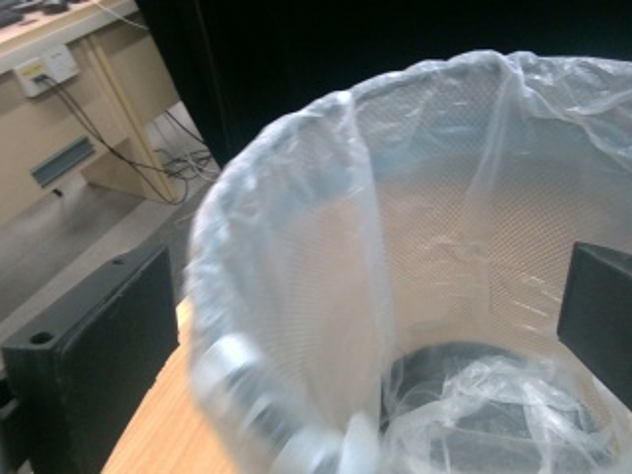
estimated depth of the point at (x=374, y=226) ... 0.28 m
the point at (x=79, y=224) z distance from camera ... 1.77 m
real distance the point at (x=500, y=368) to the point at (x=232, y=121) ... 1.32 m
